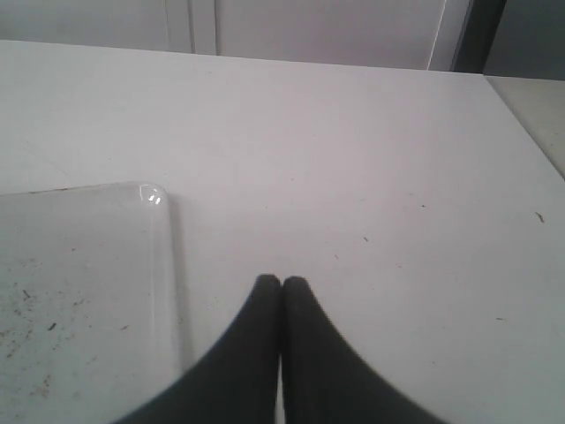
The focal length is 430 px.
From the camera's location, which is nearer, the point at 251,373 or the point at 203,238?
the point at 251,373

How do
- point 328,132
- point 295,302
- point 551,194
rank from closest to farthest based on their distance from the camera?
point 295,302
point 551,194
point 328,132

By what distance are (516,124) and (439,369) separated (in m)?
0.401

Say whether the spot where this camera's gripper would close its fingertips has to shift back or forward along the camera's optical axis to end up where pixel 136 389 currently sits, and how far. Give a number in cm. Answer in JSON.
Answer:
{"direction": "forward", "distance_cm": 13.7}

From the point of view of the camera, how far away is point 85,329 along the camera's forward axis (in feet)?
0.946

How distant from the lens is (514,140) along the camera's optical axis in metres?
0.525

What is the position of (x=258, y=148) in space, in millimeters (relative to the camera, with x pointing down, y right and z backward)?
(-50, -26, -484)

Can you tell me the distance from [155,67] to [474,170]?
47.4 centimetres

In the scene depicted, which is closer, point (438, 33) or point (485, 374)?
point (485, 374)

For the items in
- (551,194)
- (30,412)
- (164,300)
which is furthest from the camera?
(551,194)

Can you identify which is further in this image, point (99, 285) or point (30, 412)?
point (99, 285)

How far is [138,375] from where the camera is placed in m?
0.264

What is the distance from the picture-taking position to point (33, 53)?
68.8 cm

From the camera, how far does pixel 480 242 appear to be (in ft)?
1.232

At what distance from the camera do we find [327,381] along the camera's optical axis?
7.0 cm

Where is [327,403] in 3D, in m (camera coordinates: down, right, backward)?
(0.030, 0.007, -0.063)

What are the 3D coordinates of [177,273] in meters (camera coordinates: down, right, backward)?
(0.061, -0.080, -0.332)

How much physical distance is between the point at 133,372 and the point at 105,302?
0.061 meters

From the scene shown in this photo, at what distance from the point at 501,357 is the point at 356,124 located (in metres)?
0.322

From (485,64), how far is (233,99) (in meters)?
0.674

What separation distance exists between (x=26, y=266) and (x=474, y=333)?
328 mm

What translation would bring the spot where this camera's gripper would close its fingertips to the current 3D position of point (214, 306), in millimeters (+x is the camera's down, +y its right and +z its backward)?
(48, -47, -187)

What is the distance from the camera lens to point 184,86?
0.613m

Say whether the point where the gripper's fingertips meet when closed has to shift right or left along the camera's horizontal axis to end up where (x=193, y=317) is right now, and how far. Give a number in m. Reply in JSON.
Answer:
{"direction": "left", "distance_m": 0.060}

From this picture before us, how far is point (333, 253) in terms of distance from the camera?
356mm

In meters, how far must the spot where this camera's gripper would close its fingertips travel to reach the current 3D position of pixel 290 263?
0.226

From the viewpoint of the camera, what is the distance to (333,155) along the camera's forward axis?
0.479 metres
